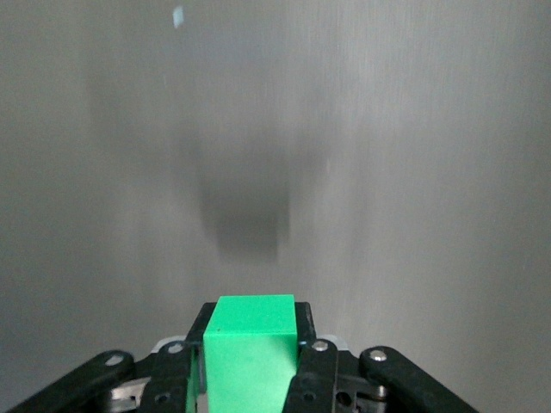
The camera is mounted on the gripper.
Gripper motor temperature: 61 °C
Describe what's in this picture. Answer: A green block sits between the black fingers of a gripper at the bottom of the frame, with a plain grey, metallic-looking surface filling the rest.
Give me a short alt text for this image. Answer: Black gripper fingers around a bright green block against a dull grey surface.
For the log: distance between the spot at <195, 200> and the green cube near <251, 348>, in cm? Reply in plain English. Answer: The distance of the spot at <195, 200> from the green cube near <251, 348> is about 10.5 cm.
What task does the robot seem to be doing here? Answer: Gripping a green block
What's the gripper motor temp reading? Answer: The gripper motor temperature is 61 °C.
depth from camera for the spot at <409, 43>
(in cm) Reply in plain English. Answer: Measured from the camera, the spot at <409, 43> is 17.5 cm away.
